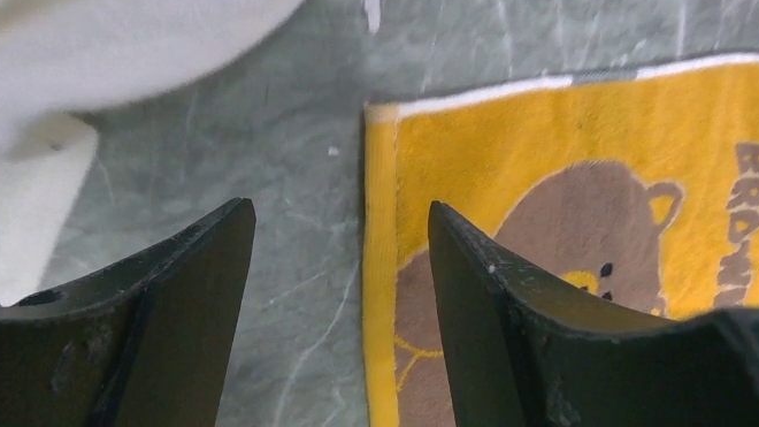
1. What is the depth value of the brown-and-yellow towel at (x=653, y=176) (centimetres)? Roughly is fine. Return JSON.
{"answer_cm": 29}
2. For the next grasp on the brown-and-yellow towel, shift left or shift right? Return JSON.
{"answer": "right"}
